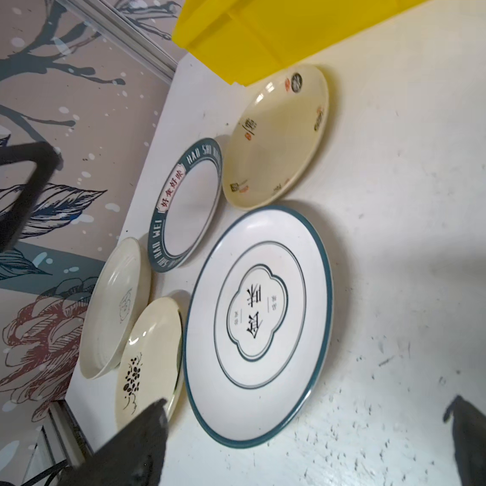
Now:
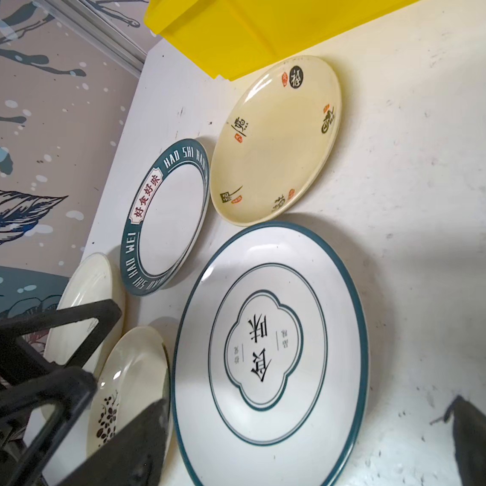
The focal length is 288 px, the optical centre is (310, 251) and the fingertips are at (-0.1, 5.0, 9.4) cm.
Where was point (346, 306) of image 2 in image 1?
[320, 273]
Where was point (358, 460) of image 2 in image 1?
[324, 397]
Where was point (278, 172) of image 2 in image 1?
[277, 165]
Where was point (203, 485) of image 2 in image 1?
[203, 420]
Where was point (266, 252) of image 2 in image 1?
[264, 232]
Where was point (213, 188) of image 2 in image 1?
[225, 179]
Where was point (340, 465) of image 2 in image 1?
[305, 396]
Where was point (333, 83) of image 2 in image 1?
[324, 88]
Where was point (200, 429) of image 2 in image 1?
[204, 377]
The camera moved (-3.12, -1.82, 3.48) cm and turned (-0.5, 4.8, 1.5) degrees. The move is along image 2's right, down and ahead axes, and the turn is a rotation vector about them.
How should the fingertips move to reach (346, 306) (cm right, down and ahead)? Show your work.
Match in image 1: (320, 273)
Lens distortion: small
Corrected for the turn = (320, 273) rotated by (0.5, -4.8, -1.5) degrees = (296, 271)
Shift in x = 296 - 346 = -50 px
Pixels from centre = 296 - 310 = -14 px
Depth = (focal length * move right - pixels from centre * move ahead) / shift = (288 * (-3.12) - (-14) * 3.48) / (-50) = (-898.56 - (-48.72)) / (-50) = -849.84 / (-50) = 17.0 cm
Right of the camera ≈ 2.1 cm
Down from the camera ≈ 3.0 cm
Offset = (right, down, depth) - fingertips = (2.1, 3.0, 17.0) - (-0.1, 5.0, 9.4) = (2.2, -2.0, 7.6) cm
If I closed now, would that point be between the fingertips? no
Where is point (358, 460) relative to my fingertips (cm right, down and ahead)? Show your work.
Match in image 1: (324, 397)
Lens distortion: small
Corrected for the turn = (324, 397) rotated by (0.5, -4.8, -1.5) degrees = (304, 394)
Shift in y = 394 - 460 = -66 px
Pixels from centre = 394 - 251 = 143 px
Depth = (focal length * move down - pixels from centre * move ahead) / shift = (288 * (-1.82) - 143 * 3.48) / (-66) = (-524.16 - 497.64) / (-66) = -1021.8 / (-66) = 15.5 cm
Right of the camera ≈ 2.6 cm
Down from the camera ≈ 10.5 cm
Offset = (right, down, depth) - fingertips = (2.6, 10.5, 15.5) - (-0.1, 5.0, 9.4) = (2.7, 5.5, 6.1) cm
If I closed now, would that point be between the fingertips? no
